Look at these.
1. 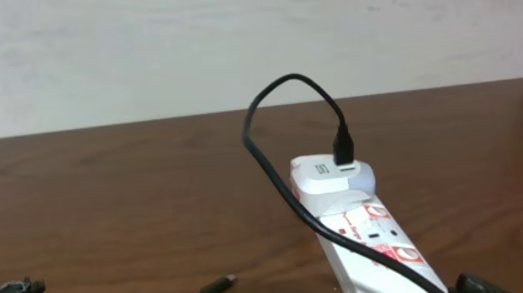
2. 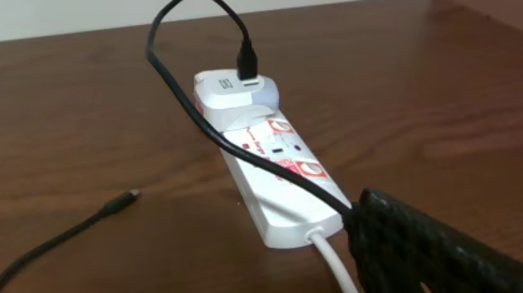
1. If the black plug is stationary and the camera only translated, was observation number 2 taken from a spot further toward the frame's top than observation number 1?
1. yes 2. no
2. no
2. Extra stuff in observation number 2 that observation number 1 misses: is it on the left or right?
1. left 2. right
2. right
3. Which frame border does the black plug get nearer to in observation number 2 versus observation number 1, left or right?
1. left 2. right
1. left
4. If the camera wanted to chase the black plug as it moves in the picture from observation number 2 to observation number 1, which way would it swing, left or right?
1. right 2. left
1. right
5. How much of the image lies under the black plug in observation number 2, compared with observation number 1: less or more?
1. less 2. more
2. more
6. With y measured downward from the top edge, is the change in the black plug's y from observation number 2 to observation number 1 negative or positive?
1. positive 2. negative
1. positive
